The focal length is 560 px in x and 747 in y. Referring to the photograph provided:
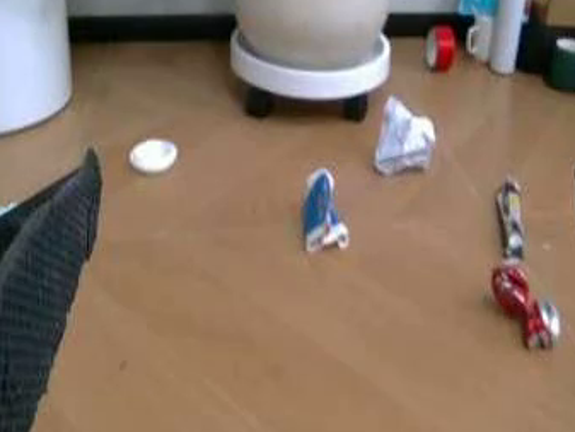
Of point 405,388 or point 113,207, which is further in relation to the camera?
point 113,207

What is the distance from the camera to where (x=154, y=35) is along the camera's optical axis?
1.667 metres

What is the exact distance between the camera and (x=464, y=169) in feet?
3.796

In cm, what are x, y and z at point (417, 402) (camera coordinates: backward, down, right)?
(-71.9, 17.8, 16.7)

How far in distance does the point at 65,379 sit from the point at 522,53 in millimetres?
1385

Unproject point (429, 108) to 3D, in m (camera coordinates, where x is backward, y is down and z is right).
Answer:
(-1.383, -0.205, 0.357)

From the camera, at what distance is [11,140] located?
46.16 inches

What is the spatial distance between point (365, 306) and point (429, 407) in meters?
0.163

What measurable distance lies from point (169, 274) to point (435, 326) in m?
0.414

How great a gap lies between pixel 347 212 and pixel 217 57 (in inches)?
28.84

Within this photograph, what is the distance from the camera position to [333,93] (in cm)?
122.7

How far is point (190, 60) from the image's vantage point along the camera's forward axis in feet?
5.146

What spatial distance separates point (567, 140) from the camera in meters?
1.272

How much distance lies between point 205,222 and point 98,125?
0.420 meters

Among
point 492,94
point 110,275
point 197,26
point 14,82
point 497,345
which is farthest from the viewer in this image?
point 197,26

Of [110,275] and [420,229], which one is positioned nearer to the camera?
[110,275]

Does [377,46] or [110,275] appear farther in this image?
[377,46]

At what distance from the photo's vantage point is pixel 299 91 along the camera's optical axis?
1219 millimetres

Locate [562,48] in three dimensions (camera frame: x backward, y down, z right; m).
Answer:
(-1.461, -0.337, 0.738)

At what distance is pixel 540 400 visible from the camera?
28.69 inches

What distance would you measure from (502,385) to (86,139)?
0.912 metres

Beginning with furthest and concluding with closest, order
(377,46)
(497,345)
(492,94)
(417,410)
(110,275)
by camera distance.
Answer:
(492,94) → (377,46) → (110,275) → (497,345) → (417,410)

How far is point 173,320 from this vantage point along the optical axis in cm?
80.5
